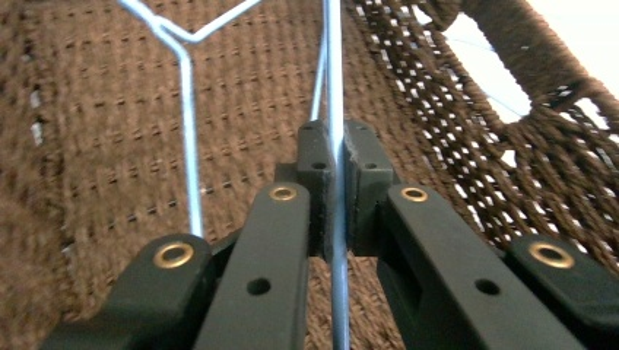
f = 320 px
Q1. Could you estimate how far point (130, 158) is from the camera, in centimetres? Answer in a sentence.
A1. In this image, the depth of point (130, 158) is roughly 18.8 cm.

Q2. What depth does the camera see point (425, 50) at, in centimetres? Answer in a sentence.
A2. Point (425, 50) sits 22.9 cm from the camera.

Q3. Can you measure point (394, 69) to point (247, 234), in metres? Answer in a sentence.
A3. A string stretched from point (394, 69) to point (247, 234) would measure 0.238 m.

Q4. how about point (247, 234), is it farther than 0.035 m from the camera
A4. Yes.

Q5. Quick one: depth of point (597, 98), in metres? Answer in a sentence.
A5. In this image, the depth of point (597, 98) is roughly 0.155 m.

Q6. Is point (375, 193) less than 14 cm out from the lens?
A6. Yes.

